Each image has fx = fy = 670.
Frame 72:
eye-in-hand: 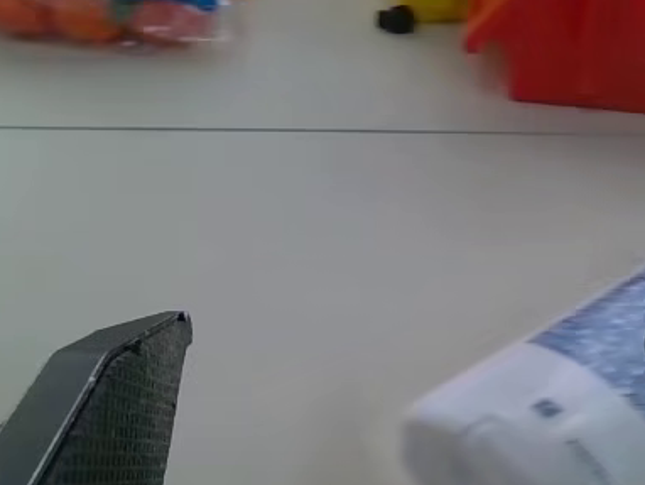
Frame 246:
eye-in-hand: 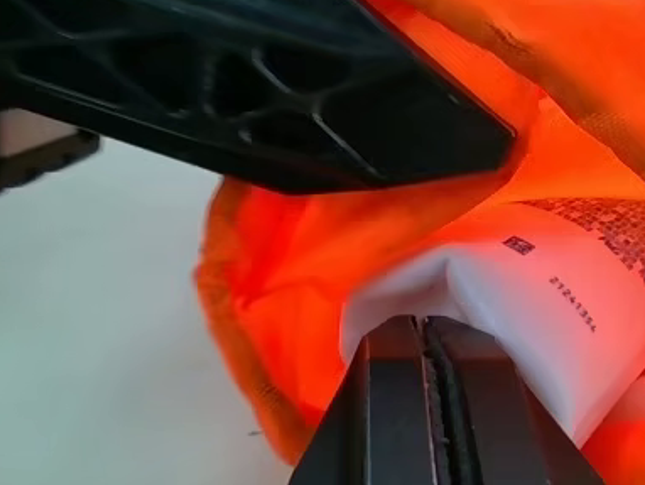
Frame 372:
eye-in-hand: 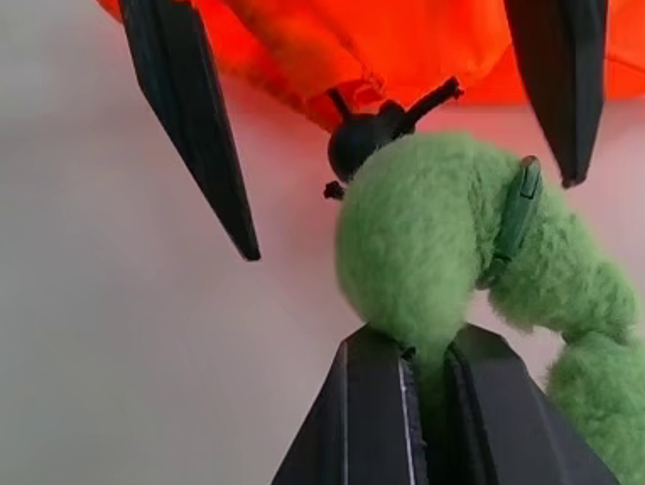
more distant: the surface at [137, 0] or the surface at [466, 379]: the surface at [137, 0]
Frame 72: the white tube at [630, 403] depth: 5 in
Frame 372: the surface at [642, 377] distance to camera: 4 in
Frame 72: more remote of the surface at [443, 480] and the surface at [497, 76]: the surface at [497, 76]
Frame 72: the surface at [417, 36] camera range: 16 in
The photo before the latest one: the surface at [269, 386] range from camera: 4 in
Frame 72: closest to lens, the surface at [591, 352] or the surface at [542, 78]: the surface at [591, 352]
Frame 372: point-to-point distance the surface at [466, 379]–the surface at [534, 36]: 4 in
